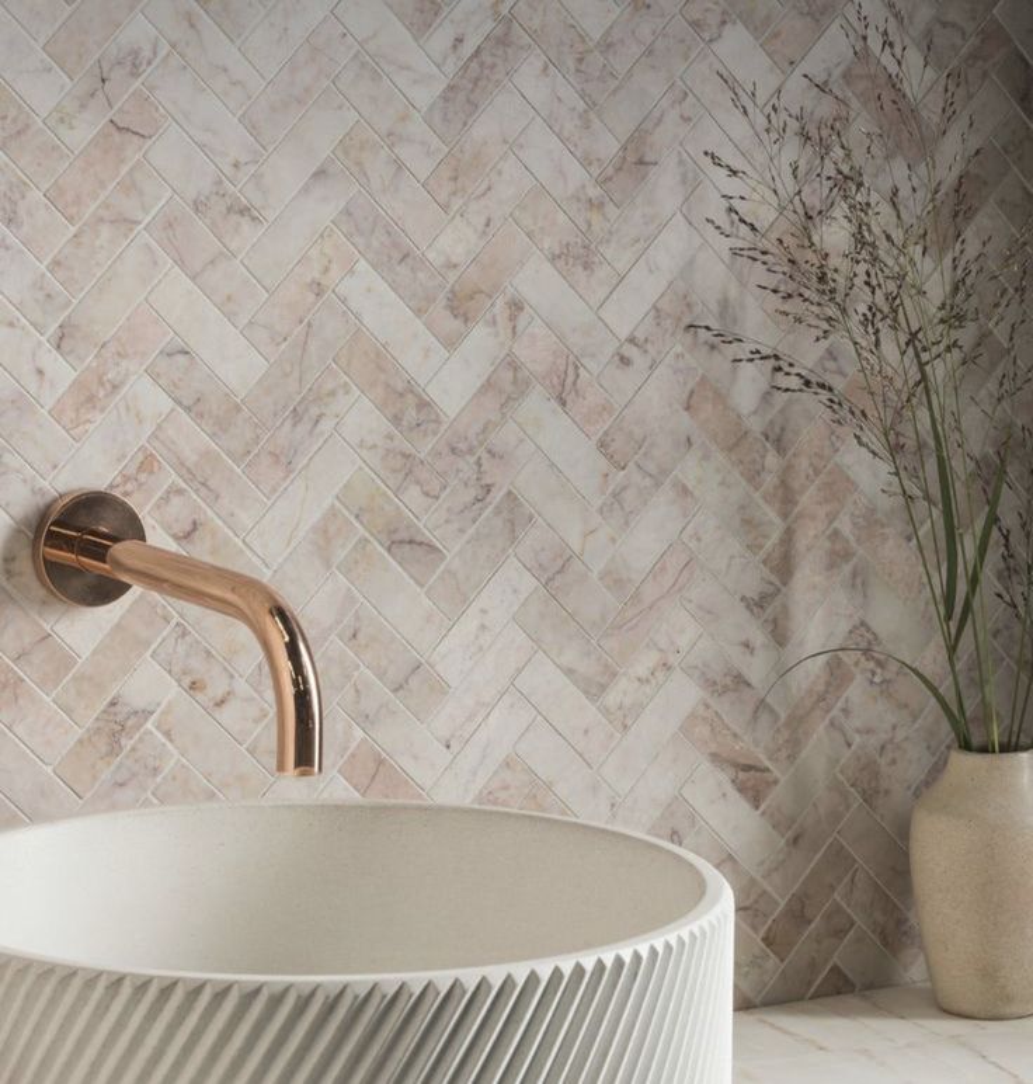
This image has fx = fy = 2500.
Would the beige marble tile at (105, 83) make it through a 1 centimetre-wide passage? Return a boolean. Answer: false
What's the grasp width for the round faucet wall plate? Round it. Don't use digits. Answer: six centimetres
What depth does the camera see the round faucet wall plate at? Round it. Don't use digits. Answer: one hundred thirty-one centimetres
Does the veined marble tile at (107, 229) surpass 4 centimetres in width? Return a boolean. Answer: false
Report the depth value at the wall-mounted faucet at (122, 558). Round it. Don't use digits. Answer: one hundred twenty-four centimetres
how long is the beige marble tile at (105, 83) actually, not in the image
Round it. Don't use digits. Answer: eight centimetres
